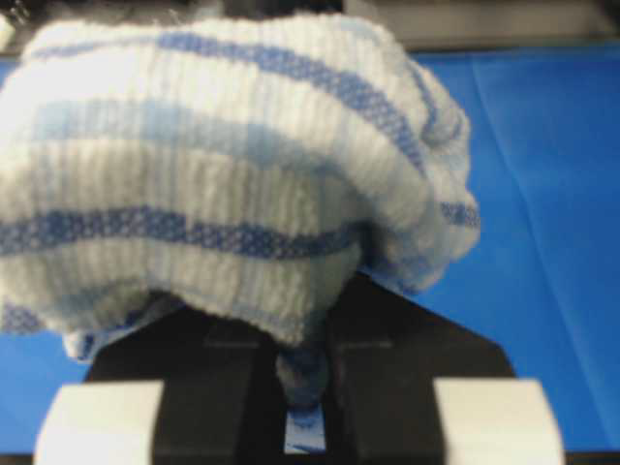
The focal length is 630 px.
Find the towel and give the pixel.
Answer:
(224, 165)

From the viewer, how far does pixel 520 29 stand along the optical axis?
72.3cm

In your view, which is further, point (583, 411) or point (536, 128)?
point (536, 128)

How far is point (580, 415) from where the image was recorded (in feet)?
1.275

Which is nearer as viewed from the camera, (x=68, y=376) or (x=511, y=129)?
(x=68, y=376)

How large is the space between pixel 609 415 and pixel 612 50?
44.0 centimetres

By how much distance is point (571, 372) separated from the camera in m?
0.409

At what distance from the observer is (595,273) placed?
0.464 m

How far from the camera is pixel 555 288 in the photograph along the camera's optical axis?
0.456 metres

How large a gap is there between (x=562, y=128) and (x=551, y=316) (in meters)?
0.223

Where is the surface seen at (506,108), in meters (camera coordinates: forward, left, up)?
(0.605, -0.192, 0.128)

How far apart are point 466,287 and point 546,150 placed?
18.3cm

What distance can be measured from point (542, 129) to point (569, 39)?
17.4 centimetres

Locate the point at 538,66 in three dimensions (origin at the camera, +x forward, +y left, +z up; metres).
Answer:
(0.651, -0.240, 0.182)

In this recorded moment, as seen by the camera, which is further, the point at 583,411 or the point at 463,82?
the point at 463,82

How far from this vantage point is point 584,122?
1.931ft

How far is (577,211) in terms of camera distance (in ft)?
1.669

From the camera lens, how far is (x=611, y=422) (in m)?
0.385
